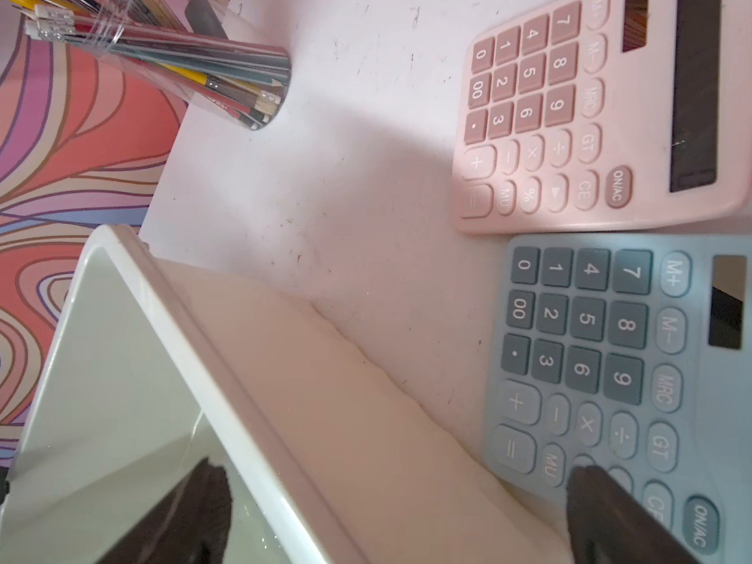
Please say whether the blue calculator @ column 727, row 385 lies to the right of the robot's hand. Write 1 for yes and 0 for no.
Answer:
1
Is the blue calculator @ column 727, row 385 still farther away than 10 cm along the line the tool tip is pointing? Write 1 for yes and 0 for no.
Answer:
0
